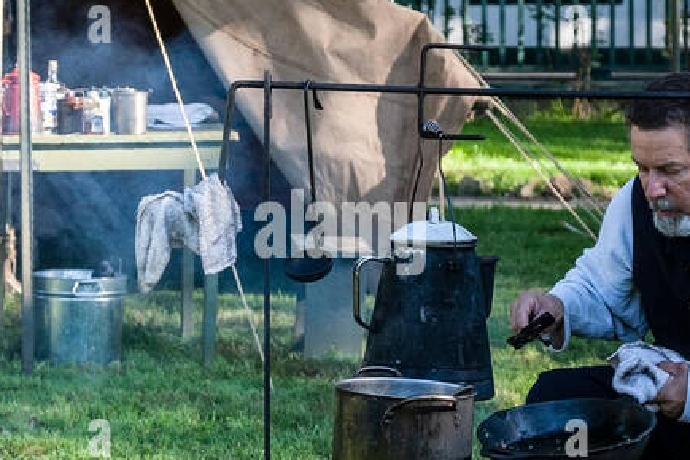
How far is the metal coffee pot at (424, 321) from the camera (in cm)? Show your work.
Edge pixels: (426, 219), (426, 380)
Physical size ≈ 32.0 cm
Size in the image = 380 − 219 = 161 px
Focal length ≈ 2260 px
Distance from the camera = focal length × physical size ÷ size in the image = 2260 × 32.0 ÷ 161 = 449.2 cm
